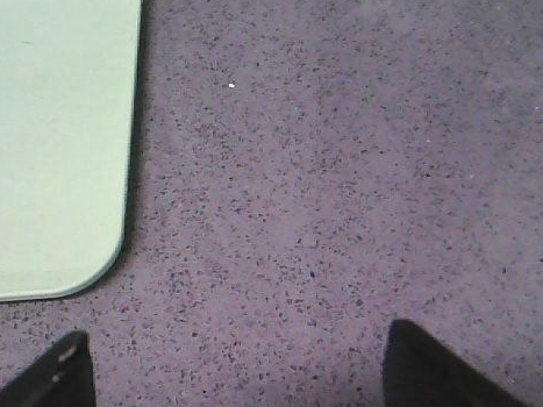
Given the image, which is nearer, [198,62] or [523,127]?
[523,127]

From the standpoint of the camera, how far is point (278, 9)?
1.362ft

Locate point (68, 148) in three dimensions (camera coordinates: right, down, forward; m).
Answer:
(-0.125, -0.034, 0.347)

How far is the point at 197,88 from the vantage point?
375mm

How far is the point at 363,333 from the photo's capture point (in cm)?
28.0

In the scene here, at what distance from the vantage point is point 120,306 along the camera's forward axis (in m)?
0.29

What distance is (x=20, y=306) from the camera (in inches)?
11.55

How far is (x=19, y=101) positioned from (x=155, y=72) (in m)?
0.09

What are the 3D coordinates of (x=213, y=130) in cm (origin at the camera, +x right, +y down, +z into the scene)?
(-3.6, -4.5, 35.5)

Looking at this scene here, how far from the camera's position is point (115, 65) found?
1.264 ft

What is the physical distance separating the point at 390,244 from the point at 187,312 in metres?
0.11

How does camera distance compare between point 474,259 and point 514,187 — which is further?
point 514,187

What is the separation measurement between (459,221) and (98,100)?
9.16 inches

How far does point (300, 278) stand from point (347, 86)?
13.9cm

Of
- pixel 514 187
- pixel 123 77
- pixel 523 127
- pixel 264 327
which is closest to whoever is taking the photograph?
pixel 264 327

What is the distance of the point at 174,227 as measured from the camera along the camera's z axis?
0.32 m

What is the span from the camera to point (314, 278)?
0.975ft

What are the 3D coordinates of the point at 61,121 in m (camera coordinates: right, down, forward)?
(-0.134, -0.052, 0.360)

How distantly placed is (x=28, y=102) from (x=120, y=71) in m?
0.06

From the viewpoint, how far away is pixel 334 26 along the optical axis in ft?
1.32

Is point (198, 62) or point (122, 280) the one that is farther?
point (198, 62)

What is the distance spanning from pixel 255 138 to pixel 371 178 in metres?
0.07

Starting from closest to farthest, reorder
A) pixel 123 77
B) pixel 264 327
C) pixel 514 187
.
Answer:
pixel 264 327
pixel 514 187
pixel 123 77
